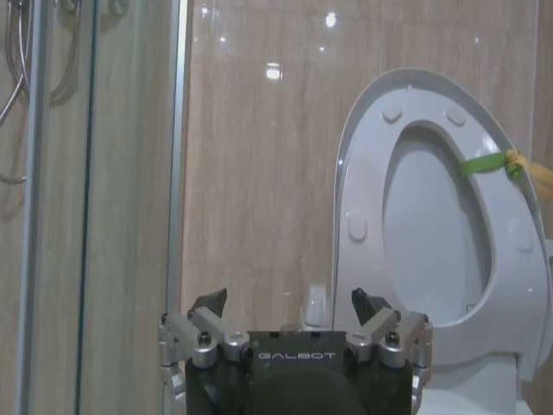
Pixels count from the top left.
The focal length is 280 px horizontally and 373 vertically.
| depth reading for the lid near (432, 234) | 0.584 m |
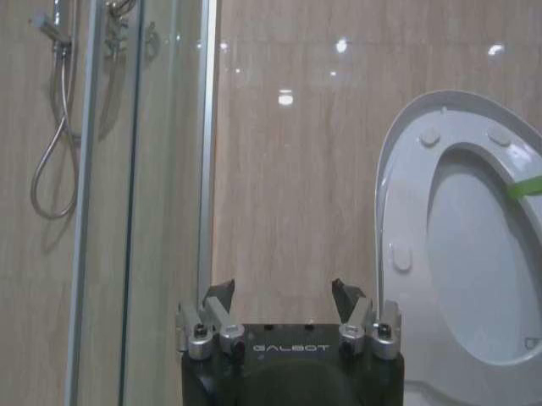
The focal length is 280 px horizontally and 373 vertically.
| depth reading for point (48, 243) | 0.867 m |
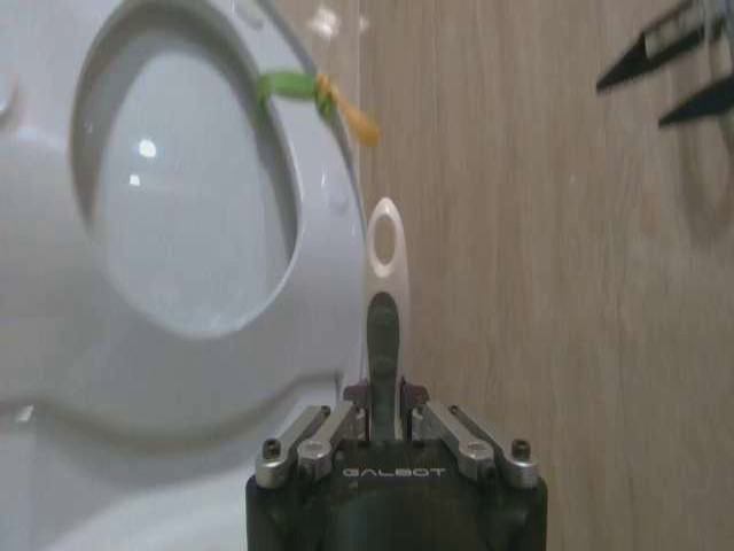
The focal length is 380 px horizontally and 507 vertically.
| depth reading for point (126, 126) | 0.391 m |
